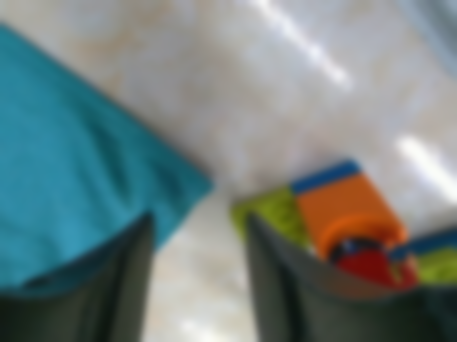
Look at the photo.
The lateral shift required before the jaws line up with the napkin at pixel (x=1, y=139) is 9 centimeters left.
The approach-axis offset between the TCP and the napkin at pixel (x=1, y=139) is 3 centimeters.
